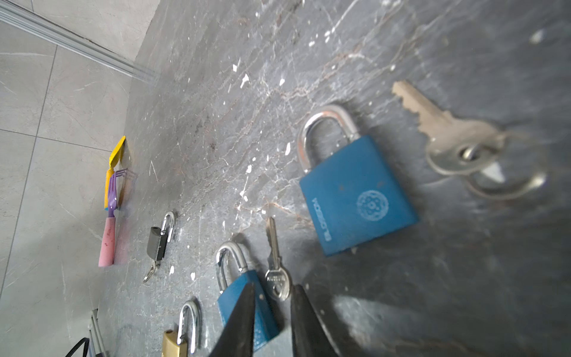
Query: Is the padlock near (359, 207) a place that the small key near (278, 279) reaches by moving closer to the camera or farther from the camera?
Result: Closer.
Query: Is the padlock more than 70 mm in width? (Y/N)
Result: N.
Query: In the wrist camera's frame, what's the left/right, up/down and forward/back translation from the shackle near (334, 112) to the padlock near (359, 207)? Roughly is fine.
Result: 4 mm right; 39 mm down; 19 mm back.
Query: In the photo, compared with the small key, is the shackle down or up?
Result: Up.
